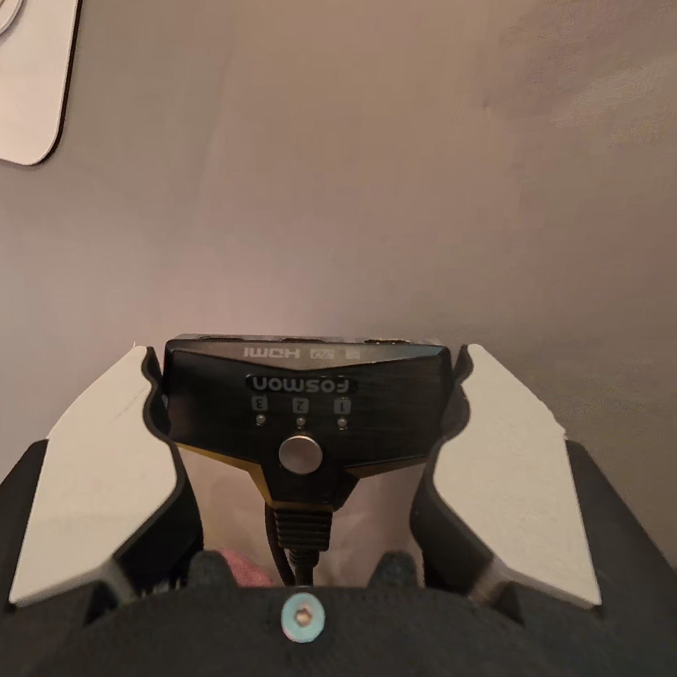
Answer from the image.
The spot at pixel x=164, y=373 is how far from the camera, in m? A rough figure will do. 0.11 m
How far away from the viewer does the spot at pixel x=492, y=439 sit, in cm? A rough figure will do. 8 cm
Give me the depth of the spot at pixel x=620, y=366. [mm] 166 mm
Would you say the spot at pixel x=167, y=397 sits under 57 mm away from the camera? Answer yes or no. no
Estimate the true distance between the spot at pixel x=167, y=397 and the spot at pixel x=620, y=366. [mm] 184 mm
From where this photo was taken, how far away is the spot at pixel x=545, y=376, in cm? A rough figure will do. 17 cm
